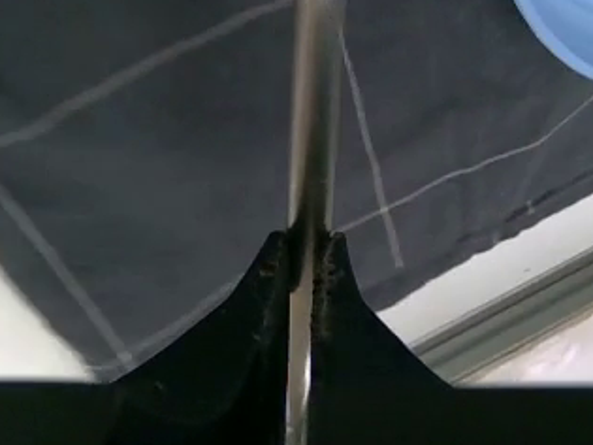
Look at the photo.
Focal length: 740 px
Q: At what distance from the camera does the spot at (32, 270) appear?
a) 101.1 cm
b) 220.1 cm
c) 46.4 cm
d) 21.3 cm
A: d
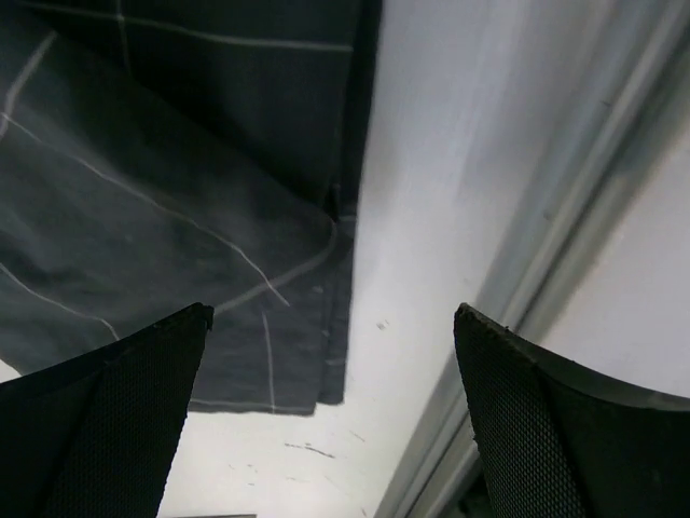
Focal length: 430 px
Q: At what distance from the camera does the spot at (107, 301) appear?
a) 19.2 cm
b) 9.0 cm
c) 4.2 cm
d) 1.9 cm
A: a
